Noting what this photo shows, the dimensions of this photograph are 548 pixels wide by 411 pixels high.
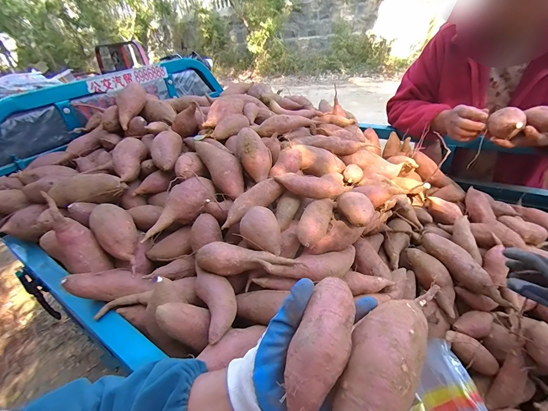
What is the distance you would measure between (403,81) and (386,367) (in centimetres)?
95.9

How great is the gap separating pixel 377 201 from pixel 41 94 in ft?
3.023

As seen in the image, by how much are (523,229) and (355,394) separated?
685mm

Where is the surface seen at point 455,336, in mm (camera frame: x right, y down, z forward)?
(332, 239, 500)

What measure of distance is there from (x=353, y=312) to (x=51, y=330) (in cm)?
218.9

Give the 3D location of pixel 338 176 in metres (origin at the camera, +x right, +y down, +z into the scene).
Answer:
(0.144, -0.064, 0.613)

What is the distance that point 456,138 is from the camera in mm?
738

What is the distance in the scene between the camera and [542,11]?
688 millimetres

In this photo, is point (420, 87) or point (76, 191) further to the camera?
point (420, 87)

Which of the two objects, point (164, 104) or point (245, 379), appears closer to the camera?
point (245, 379)

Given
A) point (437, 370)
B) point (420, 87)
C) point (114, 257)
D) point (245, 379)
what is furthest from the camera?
point (420, 87)

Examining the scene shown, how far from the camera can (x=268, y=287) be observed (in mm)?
440

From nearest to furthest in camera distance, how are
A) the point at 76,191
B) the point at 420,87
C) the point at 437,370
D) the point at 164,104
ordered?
the point at 437,370 < the point at 76,191 < the point at 164,104 < the point at 420,87

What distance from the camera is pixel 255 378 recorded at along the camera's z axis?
27.5cm

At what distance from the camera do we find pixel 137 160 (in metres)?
0.628

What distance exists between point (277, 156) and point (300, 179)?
0.132m

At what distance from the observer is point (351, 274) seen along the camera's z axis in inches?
19.51

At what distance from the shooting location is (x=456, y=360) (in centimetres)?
49.9

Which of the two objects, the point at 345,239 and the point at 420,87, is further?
the point at 420,87

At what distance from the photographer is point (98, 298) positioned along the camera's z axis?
0.461 m

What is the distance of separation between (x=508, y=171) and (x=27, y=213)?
1364 mm

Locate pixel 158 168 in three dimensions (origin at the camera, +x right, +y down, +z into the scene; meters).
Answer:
(-0.267, -0.085, 0.633)

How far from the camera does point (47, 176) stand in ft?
2.221
